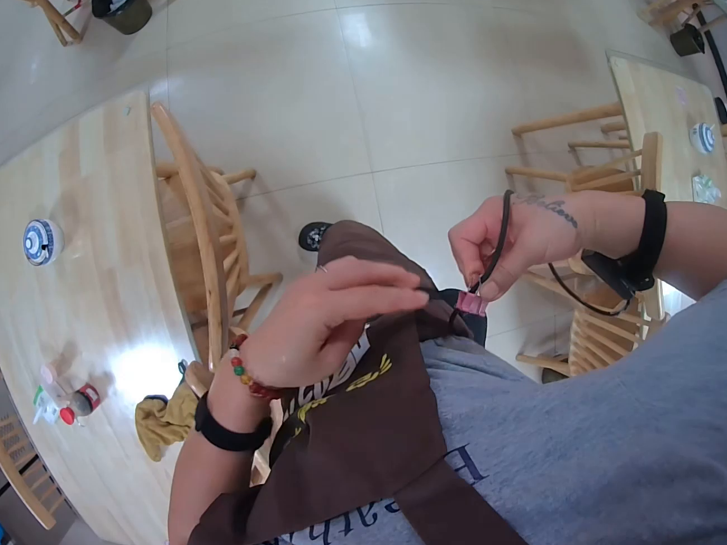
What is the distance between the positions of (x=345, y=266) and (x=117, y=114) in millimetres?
662

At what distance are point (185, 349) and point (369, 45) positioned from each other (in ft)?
4.579

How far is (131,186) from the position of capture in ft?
1.870

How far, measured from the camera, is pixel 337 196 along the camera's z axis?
135.0 centimetres

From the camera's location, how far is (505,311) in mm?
1549

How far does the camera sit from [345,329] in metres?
0.253

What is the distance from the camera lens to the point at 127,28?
1.045 meters

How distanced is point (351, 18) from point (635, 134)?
126.1 cm

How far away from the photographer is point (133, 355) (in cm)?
62.7

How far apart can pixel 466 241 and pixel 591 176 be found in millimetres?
969

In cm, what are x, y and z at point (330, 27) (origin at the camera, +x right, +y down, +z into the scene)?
(-14.2, -110.6, 126.2)

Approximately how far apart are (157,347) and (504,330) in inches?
57.67

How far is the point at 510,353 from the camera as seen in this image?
1570 mm

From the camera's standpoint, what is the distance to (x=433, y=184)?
1.407m

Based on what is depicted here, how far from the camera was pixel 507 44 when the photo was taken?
1402mm

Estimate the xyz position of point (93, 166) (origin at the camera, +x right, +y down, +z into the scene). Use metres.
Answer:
(-0.585, -0.227, 0.550)

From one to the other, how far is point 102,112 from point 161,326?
19.56 inches

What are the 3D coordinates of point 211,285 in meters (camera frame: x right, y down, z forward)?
(-0.231, 0.021, 0.488)
